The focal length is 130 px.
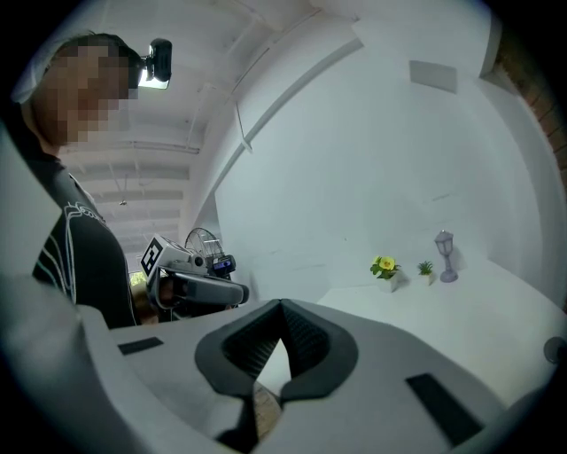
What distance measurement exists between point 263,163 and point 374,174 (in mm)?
803

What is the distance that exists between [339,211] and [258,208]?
663 millimetres

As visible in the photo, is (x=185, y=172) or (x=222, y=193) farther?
(x=185, y=172)

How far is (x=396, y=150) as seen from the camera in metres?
0.42

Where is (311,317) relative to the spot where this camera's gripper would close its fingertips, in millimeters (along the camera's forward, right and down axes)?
(-31, 25, 4)

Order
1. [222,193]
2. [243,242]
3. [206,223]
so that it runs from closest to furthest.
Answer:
[243,242] → [222,193] → [206,223]

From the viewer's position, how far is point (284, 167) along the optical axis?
0.86m

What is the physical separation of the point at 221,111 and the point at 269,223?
1910mm

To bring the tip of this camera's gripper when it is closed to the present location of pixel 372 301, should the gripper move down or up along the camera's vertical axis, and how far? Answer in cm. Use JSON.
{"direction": "down", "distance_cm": 22.9}

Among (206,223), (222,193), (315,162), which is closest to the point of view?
(315,162)

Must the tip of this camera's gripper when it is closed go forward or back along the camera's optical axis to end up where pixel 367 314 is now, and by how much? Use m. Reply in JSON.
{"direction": "forward", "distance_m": 0.261}

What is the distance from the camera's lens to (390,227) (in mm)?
488

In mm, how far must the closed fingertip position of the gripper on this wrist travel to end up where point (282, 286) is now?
942

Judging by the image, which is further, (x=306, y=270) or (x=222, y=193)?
(x=222, y=193)

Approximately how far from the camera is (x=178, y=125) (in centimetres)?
158.6

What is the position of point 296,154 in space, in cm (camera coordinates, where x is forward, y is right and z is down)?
(79.0, 8.2, -47.2)

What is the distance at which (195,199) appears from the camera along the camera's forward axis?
94.33 inches

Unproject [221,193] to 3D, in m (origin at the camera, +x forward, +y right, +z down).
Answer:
(1.596, -0.799, -0.446)

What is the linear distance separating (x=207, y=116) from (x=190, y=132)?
41.5cm

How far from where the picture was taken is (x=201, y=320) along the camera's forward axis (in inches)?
2.53

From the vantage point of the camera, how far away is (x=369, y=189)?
1.754 ft

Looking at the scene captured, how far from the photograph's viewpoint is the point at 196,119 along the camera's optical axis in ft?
4.79

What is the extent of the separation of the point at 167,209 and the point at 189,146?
307.9 cm

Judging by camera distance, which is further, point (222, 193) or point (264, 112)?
point (222, 193)

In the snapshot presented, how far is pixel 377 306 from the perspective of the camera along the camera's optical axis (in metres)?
0.38

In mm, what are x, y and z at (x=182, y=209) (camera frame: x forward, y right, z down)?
(3623, -3161, -595)

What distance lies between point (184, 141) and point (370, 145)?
109.64 inches
